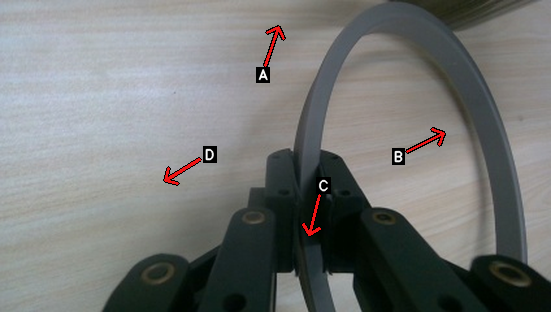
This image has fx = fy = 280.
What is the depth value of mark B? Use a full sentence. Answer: Looking through the camera, mark B is about 20.8 cm away.
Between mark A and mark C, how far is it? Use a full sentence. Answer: The distance from mark C to mark A is 11.5 cm.
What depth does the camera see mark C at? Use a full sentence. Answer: The camera is separated from mark C by 9.0 cm.
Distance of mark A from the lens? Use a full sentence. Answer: The camera's distance to mark A comes out to 15.4 cm.
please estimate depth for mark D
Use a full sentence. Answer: From the viewpoint of this photo, mark D is 12.5 cm away.
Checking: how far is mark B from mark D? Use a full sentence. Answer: The distance of mark B from mark D is about 19.4 cm.
